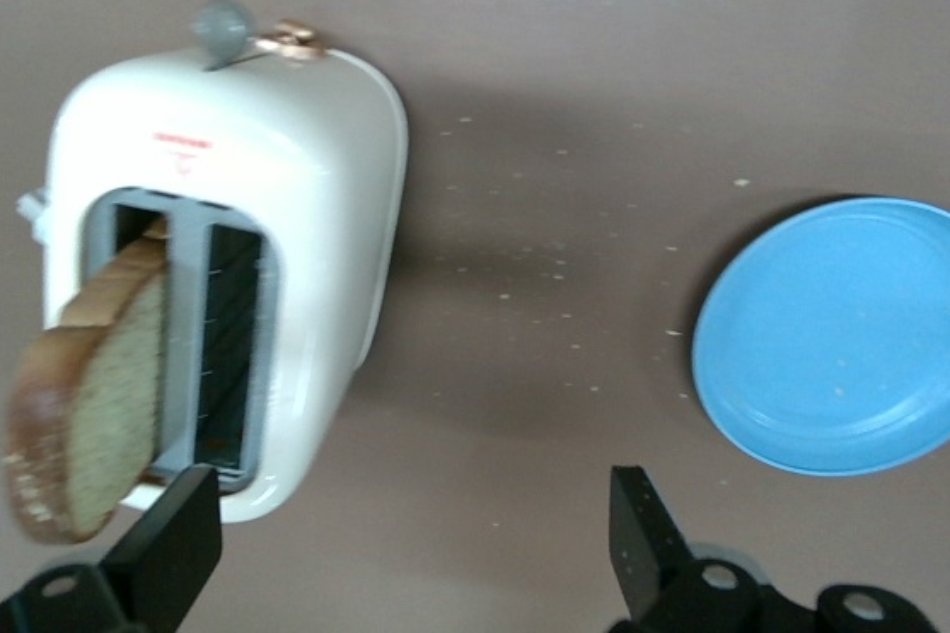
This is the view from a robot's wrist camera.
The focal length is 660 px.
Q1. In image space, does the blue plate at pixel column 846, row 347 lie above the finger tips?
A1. Yes.

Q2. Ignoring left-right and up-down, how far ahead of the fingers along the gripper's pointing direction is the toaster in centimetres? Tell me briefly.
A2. 10.5 cm in the pointing direction.

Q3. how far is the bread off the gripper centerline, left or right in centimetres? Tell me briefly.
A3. Best guess: 12.5 cm left.

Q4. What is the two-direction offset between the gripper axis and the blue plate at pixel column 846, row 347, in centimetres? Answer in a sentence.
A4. It's 27.0 cm right and 4.0 cm down in the gripper's frame.

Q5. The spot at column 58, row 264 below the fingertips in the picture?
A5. No.

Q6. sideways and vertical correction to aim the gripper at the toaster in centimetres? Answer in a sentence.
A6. Translate 6.5 cm left and 8.5 cm up.

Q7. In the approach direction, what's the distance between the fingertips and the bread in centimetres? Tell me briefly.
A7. 7.2 cm ahead.

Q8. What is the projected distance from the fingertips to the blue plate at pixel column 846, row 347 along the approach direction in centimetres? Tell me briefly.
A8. 27.4 cm more.

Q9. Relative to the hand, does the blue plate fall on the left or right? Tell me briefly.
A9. Going by the photo, right.

